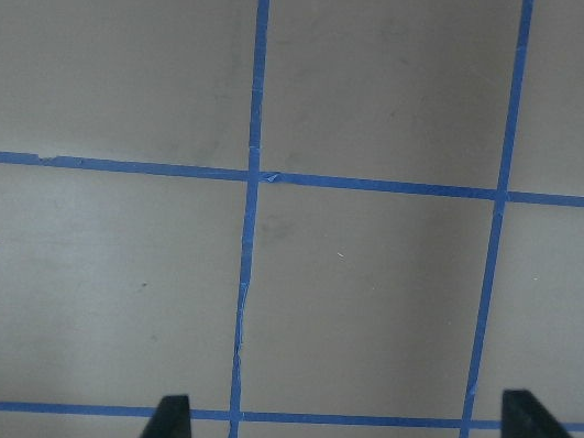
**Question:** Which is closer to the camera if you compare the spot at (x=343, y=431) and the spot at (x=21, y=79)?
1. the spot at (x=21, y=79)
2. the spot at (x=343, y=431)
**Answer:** 1

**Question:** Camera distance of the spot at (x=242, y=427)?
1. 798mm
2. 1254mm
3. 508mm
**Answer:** 3

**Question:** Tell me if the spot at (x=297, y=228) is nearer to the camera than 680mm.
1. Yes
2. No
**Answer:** 1

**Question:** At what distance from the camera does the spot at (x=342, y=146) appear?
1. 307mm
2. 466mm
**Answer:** 2

